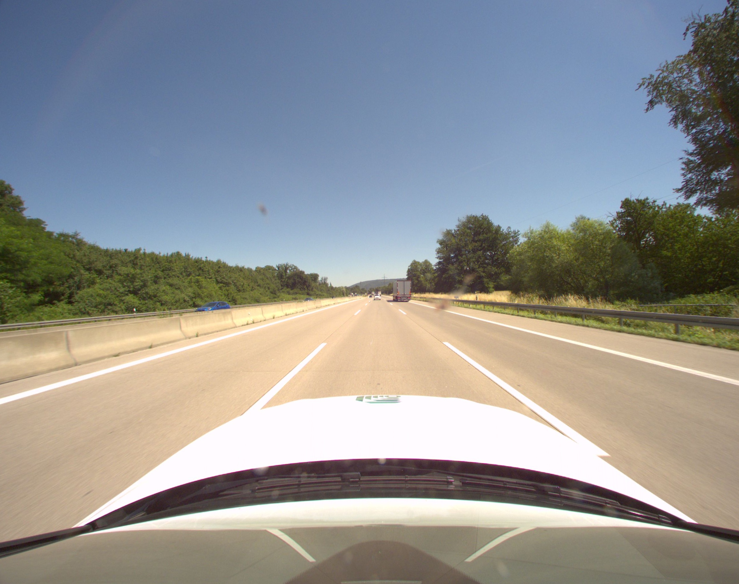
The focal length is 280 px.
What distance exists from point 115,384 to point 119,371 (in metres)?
1.19

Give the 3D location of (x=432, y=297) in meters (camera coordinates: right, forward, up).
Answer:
(10.01, 48.21, -1.28)

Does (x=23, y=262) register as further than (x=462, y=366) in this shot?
Yes

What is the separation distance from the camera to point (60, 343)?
20.0 ft

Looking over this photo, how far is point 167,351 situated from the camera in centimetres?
770

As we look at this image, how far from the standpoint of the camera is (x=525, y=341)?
8.39 m

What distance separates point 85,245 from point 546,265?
7279cm

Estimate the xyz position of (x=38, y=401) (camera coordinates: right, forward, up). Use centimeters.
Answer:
(-496, 408, -162)

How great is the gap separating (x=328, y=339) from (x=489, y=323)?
26.6 feet

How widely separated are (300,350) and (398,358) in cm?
279

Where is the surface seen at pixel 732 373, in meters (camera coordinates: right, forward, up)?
(6.43, 4.96, -1.47)

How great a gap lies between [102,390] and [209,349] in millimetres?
3429

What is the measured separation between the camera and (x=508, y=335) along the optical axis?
961 cm

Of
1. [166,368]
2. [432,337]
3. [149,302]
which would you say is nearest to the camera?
[166,368]

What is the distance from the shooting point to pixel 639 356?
20.7ft

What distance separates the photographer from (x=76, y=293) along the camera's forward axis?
33113 millimetres

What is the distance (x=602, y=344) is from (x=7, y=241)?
42.3 meters

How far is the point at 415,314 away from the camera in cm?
1994

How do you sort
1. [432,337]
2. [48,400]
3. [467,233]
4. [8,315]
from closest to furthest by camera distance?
[48,400] → [432,337] → [8,315] → [467,233]

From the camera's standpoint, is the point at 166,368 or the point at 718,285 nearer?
the point at 166,368

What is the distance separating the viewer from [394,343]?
27.0 ft

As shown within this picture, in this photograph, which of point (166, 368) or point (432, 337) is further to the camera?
point (432, 337)

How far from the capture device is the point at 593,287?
888 inches
